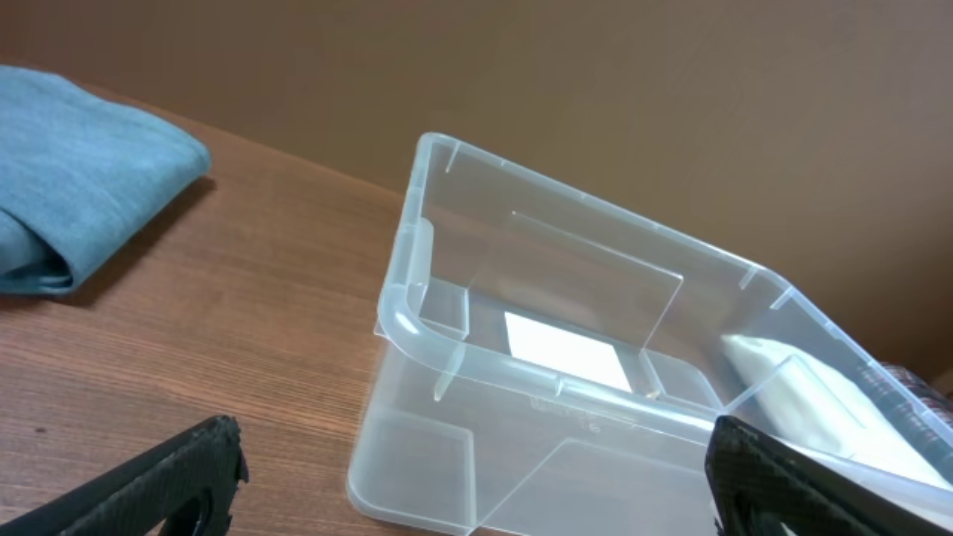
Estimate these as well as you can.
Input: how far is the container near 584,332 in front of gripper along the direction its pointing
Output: Estimated 34.4cm.
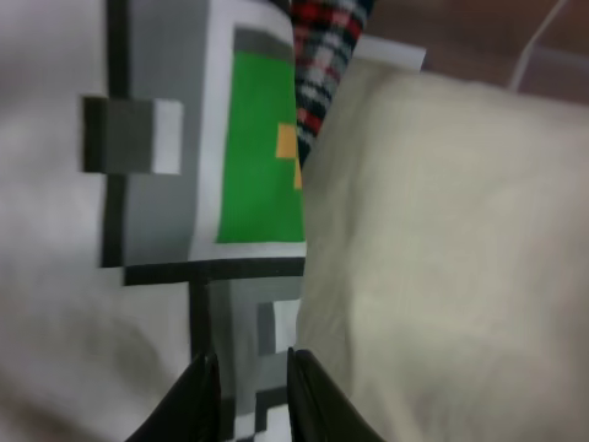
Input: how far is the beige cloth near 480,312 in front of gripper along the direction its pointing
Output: Estimated 4.8cm.
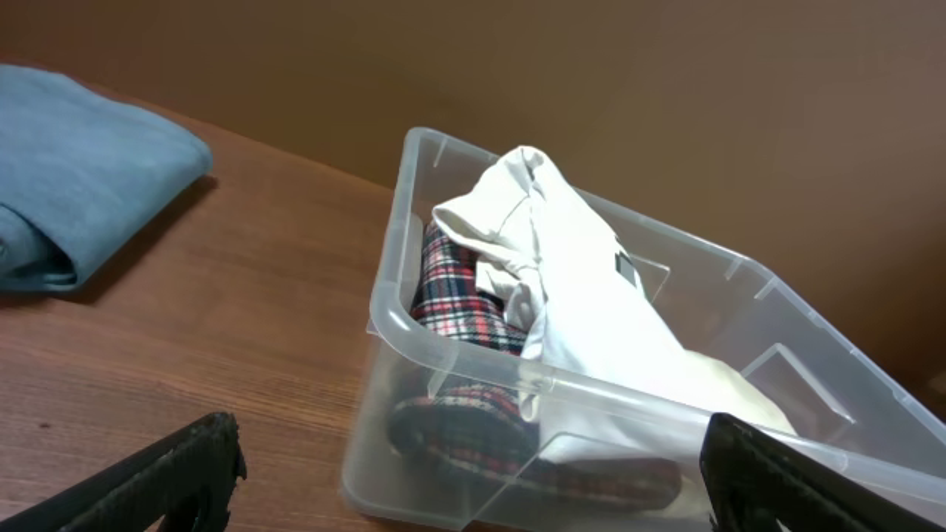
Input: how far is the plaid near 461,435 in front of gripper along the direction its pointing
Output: Estimated 8.9cm.
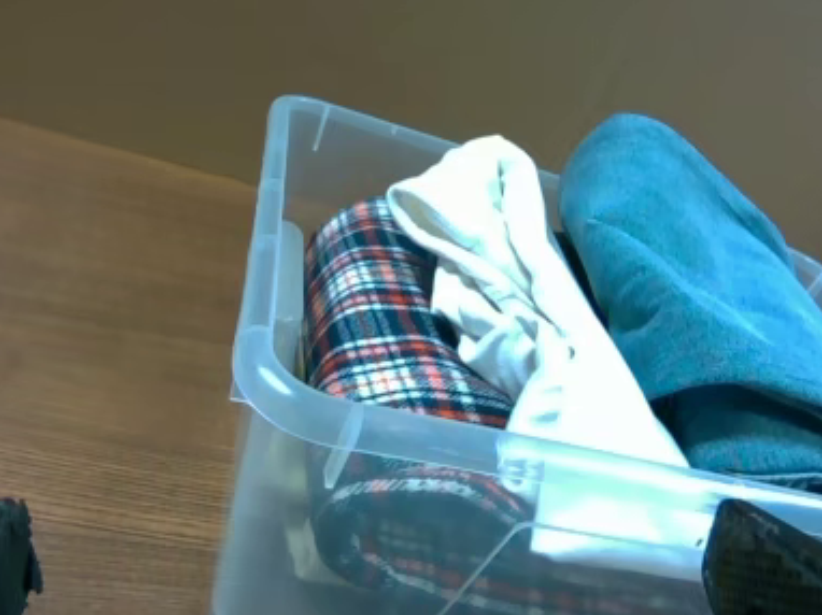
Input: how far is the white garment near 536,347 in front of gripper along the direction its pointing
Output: Estimated 17.2cm.
